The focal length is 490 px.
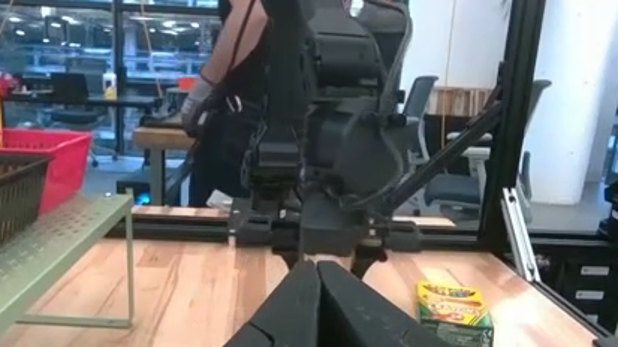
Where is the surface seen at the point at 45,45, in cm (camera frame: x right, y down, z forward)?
(-198.4, -96.5, 355.2)

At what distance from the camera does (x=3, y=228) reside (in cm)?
31.0

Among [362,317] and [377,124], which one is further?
[377,124]

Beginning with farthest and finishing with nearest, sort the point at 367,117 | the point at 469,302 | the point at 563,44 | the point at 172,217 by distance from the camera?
the point at 563,44 > the point at 172,217 > the point at 469,302 > the point at 367,117

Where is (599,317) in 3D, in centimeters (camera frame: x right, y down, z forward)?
(48.3, 24.2, 82.6)

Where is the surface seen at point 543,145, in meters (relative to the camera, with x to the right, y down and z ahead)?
(1.735, -0.201, 3.721)

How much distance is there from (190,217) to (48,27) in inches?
134.85

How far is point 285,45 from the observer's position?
0.656m

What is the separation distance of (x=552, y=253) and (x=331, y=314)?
830 millimetres

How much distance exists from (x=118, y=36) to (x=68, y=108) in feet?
2.191

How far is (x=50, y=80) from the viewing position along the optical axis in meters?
3.589

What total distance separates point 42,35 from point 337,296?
4.132 m

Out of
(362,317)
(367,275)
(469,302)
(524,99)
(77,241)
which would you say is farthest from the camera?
(524,99)

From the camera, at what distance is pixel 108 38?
141.26 inches

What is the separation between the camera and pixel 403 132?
1.333ft

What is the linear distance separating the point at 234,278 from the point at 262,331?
0.572m

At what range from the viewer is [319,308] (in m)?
0.081

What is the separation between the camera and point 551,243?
0.810 m

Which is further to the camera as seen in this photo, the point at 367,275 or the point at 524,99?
the point at 524,99

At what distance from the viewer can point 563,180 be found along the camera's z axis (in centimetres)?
371.6

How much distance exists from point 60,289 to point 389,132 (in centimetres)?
42.5

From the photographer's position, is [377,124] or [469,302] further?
[469,302]

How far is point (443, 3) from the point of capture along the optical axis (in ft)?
12.873
